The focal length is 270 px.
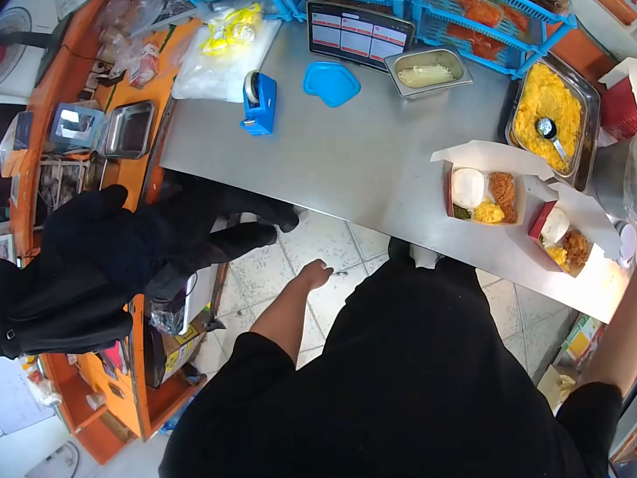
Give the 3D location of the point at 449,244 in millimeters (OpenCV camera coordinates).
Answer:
(308, 9, 586)

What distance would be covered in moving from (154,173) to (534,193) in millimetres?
1188

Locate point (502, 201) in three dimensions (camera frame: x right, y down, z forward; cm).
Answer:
(41.3, -9.2, 50.4)

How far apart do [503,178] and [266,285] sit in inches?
59.17

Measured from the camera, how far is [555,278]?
1.694ft

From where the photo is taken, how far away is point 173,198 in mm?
985

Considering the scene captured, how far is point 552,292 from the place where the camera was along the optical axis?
526 mm

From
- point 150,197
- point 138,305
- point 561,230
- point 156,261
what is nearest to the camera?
point 561,230

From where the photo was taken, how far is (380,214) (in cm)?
61.6

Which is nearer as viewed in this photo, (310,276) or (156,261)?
(310,276)

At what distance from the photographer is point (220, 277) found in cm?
172.1

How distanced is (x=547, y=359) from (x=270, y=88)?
2.163 m

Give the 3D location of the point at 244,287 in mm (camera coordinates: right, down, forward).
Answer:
(-500, 324, 1756)

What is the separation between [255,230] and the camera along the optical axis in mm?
1425

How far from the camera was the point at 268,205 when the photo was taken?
1.316 meters

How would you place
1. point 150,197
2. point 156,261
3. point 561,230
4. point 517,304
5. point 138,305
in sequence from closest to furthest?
point 561,230
point 156,261
point 150,197
point 138,305
point 517,304

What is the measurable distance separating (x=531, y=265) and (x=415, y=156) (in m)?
0.412

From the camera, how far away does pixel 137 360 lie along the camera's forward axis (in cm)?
101.5

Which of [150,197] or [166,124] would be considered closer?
[166,124]

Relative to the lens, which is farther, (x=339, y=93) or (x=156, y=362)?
(x=156, y=362)

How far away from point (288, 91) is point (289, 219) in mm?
843

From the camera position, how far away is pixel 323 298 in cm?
160.8

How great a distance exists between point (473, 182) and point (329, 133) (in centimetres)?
35.6
